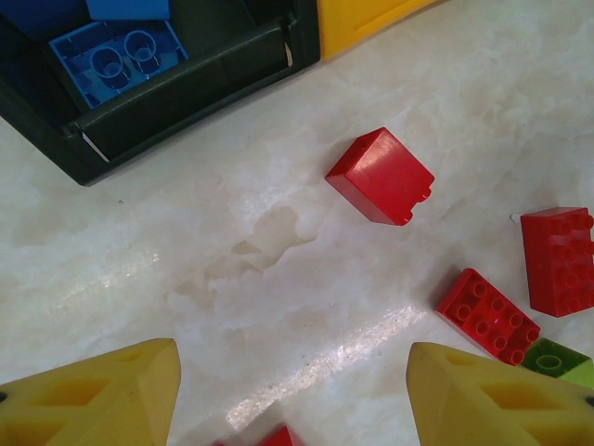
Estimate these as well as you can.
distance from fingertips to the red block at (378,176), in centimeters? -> 11
